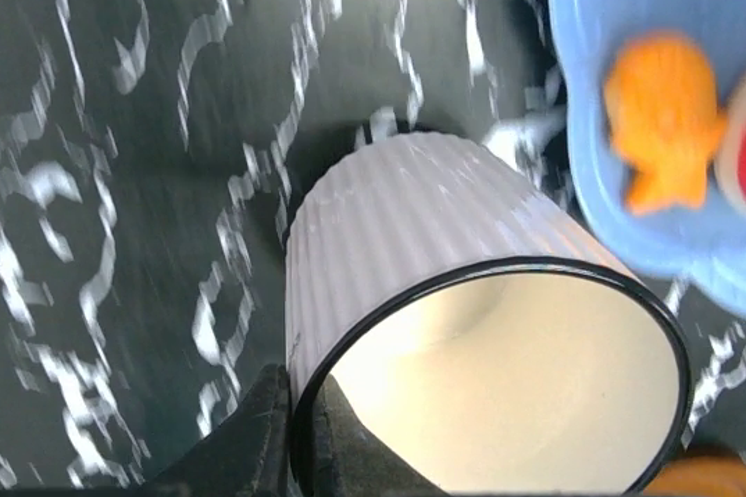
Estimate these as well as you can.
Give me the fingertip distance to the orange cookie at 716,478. 0.273m
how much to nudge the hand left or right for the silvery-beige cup right: 0.059m
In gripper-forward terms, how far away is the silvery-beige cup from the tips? 0.023m
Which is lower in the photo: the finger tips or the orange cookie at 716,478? the orange cookie at 716,478
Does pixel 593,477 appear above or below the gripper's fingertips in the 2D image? below
